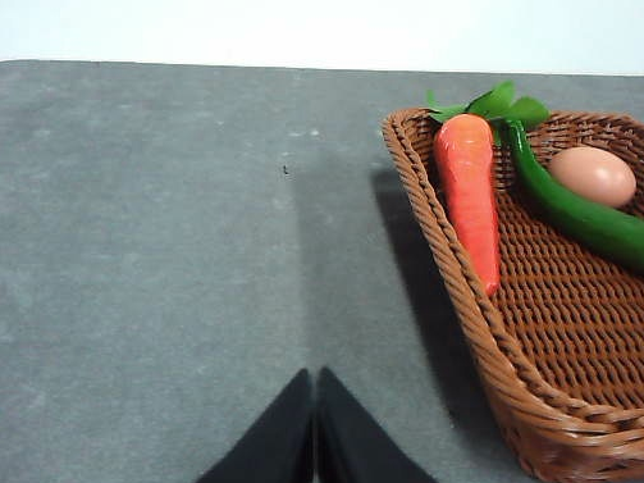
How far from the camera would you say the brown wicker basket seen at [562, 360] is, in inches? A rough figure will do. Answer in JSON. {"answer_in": 11}
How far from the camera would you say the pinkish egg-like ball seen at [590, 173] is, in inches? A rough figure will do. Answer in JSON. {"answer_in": 16}
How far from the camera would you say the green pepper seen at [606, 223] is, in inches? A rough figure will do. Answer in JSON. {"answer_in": 14}
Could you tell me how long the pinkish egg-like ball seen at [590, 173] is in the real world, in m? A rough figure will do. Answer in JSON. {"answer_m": 0.06}
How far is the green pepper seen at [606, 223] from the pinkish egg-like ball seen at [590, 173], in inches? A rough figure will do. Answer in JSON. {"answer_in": 2}
